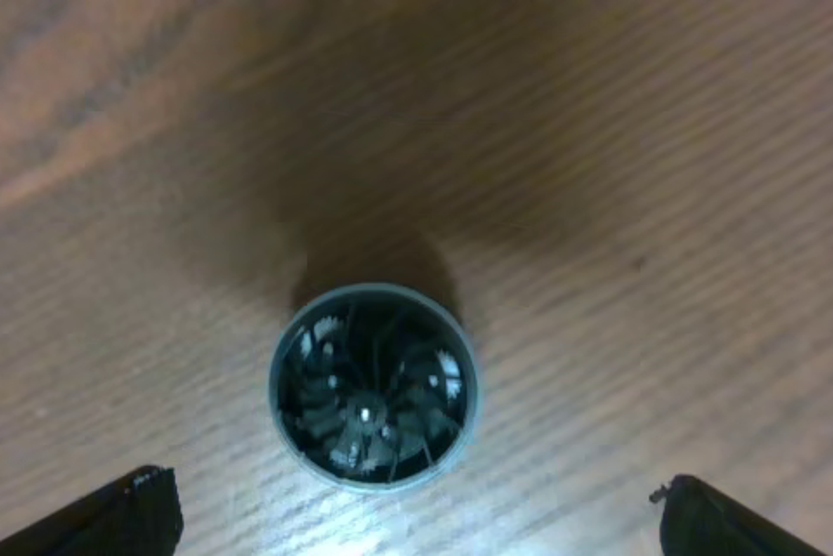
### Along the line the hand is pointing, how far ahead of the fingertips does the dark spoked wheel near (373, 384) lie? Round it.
Approximately 4 cm.

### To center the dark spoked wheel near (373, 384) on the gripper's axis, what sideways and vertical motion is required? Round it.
Translate 1 cm left and 0 cm up.

